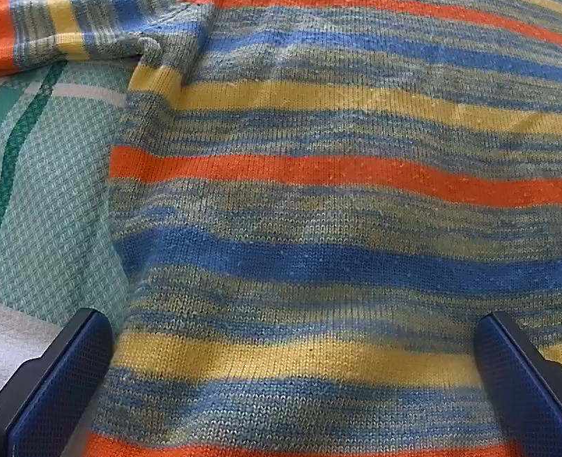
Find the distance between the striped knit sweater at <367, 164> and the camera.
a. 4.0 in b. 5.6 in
a

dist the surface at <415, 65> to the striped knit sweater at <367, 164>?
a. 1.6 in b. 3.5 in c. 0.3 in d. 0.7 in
a

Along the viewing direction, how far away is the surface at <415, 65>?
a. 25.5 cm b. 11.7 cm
b

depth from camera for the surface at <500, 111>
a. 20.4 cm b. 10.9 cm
b

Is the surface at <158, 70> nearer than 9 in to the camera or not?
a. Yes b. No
a

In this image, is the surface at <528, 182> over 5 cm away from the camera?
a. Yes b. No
a

